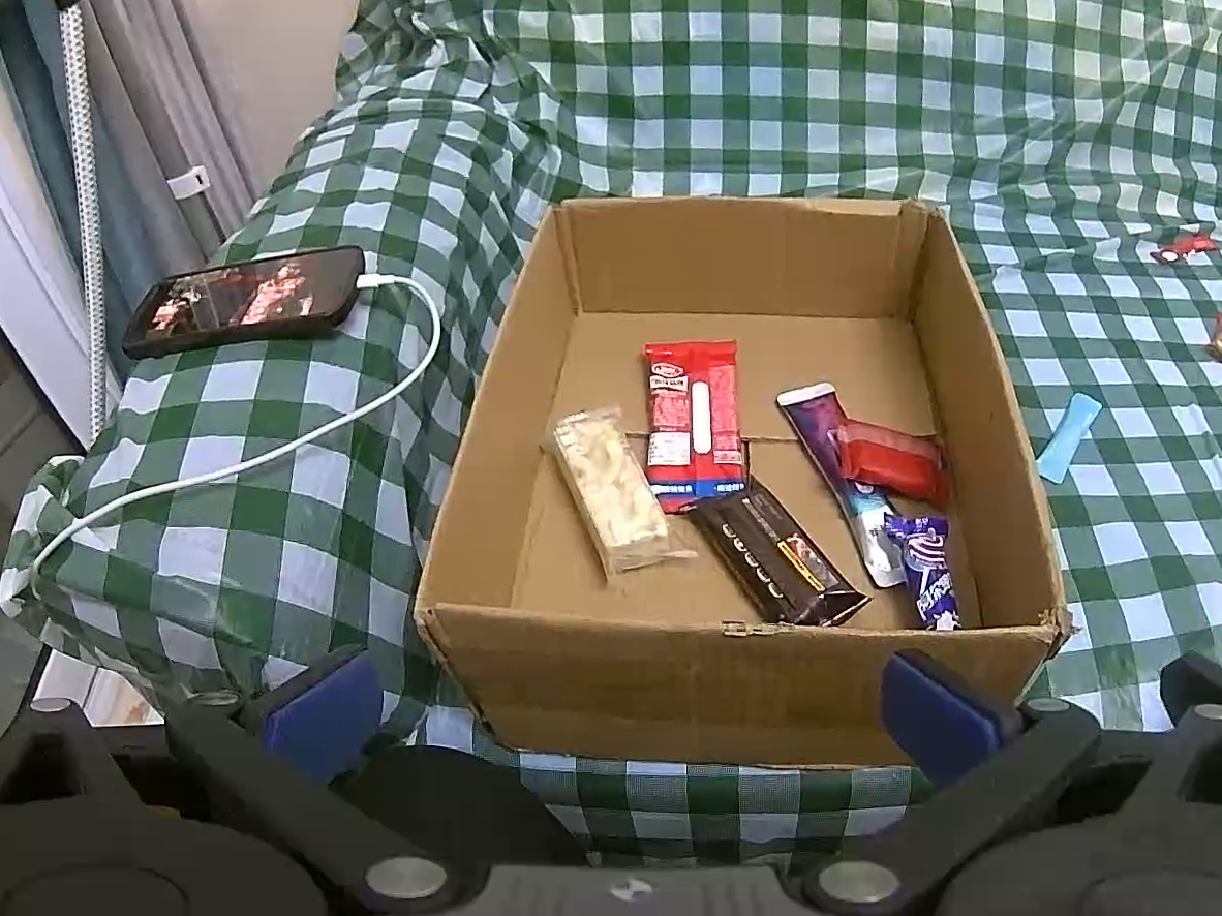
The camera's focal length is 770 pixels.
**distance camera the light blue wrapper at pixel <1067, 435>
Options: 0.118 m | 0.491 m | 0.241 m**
0.491 m

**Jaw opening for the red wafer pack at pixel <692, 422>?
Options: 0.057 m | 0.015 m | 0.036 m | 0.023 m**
0.057 m

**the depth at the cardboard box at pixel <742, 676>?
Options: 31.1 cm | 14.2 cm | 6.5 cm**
31.1 cm

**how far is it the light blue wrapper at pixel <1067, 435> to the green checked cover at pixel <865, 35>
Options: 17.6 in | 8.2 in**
17.6 in

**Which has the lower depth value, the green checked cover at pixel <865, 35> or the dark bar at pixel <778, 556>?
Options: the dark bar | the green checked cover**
the dark bar

